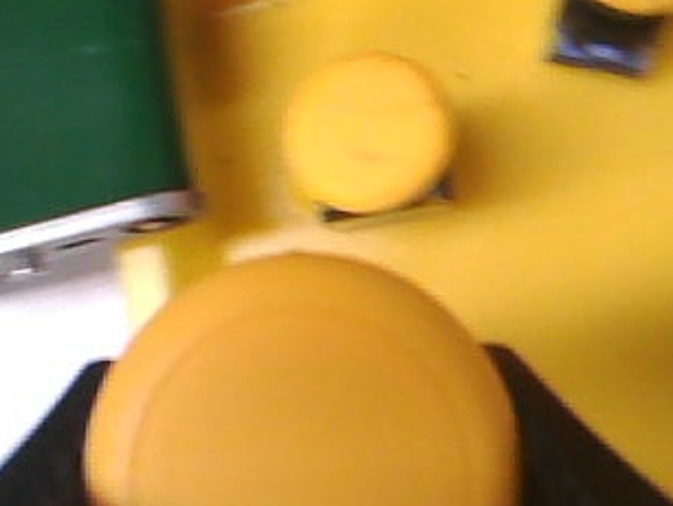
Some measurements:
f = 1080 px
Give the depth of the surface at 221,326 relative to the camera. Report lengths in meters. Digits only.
0.092

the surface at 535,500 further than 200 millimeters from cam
nope

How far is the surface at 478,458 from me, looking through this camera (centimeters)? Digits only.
9.0

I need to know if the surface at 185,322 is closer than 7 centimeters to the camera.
nope

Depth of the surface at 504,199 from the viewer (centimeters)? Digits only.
31.4

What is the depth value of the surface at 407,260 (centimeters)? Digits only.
31.5

